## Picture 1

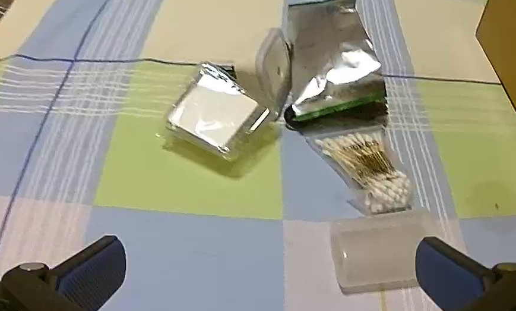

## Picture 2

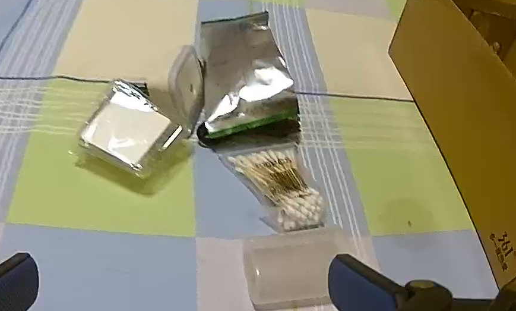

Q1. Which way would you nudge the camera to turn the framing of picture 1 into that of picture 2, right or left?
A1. right

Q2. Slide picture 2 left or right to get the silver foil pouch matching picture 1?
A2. right

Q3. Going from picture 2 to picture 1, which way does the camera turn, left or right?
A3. left

